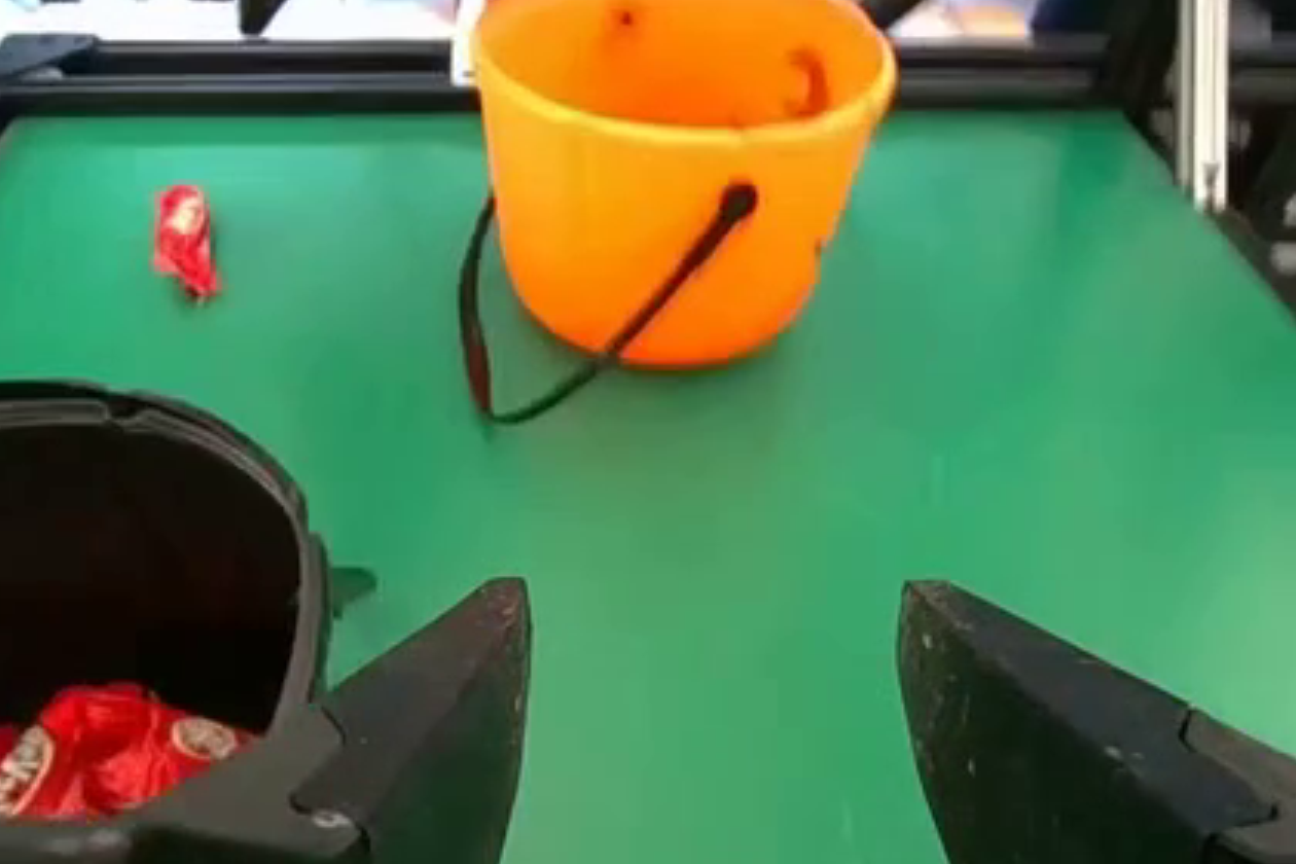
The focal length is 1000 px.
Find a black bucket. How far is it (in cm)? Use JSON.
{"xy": [1, 541], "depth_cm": 28.7}
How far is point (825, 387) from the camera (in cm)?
46.8
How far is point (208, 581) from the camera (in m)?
0.303
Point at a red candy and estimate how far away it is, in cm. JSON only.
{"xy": [186, 260], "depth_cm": 49.9}
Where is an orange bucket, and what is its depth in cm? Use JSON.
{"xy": [686, 78], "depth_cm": 50.6}
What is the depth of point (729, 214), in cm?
37.4
